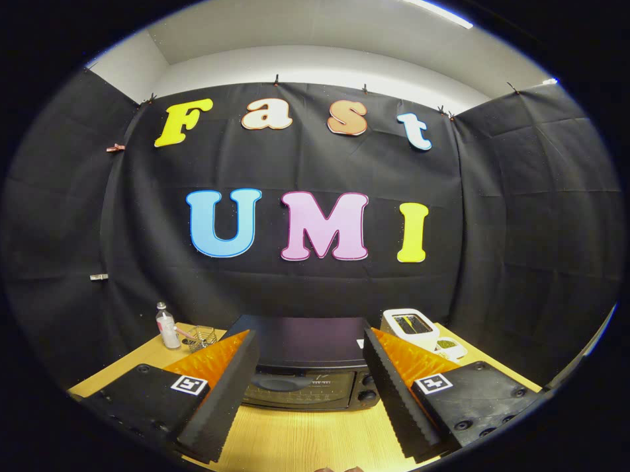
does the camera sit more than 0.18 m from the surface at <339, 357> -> yes
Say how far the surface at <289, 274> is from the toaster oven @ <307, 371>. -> ~0.587 m
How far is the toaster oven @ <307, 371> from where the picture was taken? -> ~0.274 m
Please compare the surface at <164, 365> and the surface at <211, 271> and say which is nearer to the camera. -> the surface at <164, 365>
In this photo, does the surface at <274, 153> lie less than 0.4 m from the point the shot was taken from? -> no
